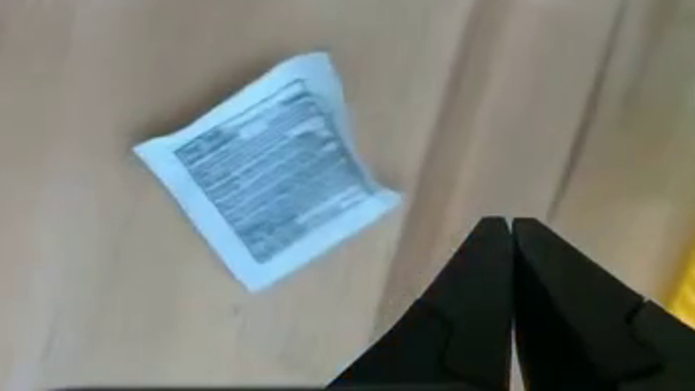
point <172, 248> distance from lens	17.4 cm
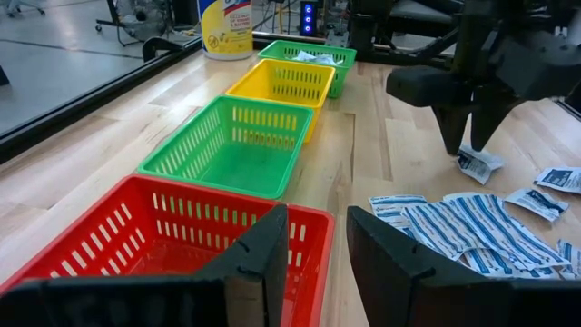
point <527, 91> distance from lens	23.5 cm
